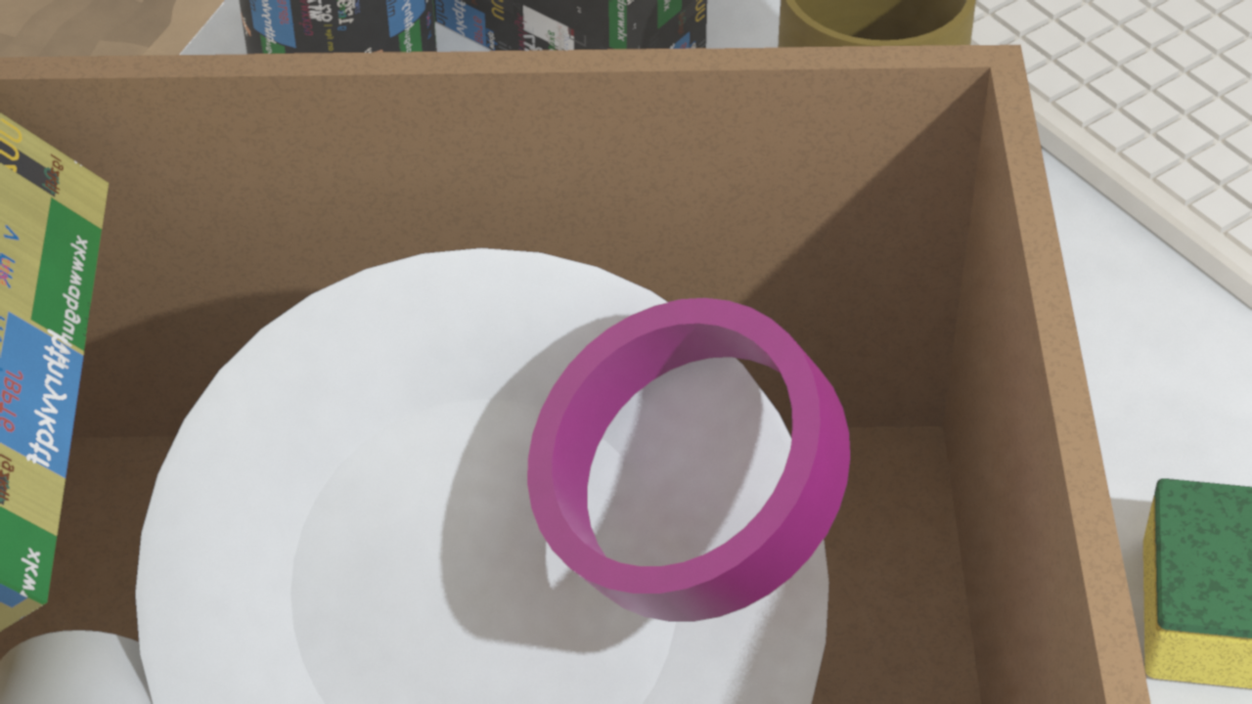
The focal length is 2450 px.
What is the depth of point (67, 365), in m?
0.710
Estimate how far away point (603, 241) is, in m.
0.813
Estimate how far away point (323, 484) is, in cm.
74.9
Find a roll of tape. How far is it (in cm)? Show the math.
Pixel: (614, 385)
Edge pixels: (580, 576), (798, 346)
Size in pixels = sqrt((798 - 580)^2 + (576 - 346)^2) = 317 px
True size ≈ 9.1 cm
Depth = focal length * true size / size in pixels = 2450 * 9.1 / 317 = 70.3 cm
